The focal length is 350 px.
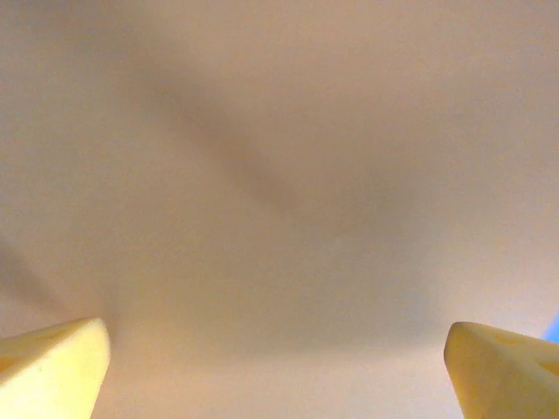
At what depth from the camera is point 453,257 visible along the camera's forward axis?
0.102 m

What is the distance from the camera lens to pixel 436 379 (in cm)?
10.9

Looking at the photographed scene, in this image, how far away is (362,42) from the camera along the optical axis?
89mm

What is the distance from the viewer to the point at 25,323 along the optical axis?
0.097m

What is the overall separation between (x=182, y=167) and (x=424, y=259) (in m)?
0.075

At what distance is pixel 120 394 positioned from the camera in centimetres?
10.3

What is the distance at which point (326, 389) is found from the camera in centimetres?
10.7

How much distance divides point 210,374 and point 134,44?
0.309 feet

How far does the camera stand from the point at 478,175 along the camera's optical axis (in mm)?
98

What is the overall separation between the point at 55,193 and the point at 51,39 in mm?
38

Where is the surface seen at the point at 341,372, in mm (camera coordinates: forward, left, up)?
(106, -21, -50)

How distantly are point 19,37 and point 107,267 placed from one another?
6.2 cm

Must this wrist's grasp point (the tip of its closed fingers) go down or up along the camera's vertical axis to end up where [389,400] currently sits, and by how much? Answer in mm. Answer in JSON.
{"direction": "down", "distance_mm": 26}

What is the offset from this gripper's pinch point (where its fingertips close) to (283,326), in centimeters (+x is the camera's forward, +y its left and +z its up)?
(0.8, -0.2, 0.0)

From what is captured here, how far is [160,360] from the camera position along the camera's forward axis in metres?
0.101

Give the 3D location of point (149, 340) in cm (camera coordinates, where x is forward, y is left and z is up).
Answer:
(10.0, 3.6, -3.8)

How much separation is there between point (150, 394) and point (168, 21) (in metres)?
0.105

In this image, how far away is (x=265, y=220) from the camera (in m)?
0.096

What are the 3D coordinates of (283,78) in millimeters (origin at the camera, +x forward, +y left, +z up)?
(90, -3, 35)

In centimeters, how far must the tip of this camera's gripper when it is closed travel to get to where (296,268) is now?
2.0

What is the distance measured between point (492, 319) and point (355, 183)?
0.205ft

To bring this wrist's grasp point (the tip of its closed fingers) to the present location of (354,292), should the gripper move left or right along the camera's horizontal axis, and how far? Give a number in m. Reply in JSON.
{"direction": "right", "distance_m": 0.023}
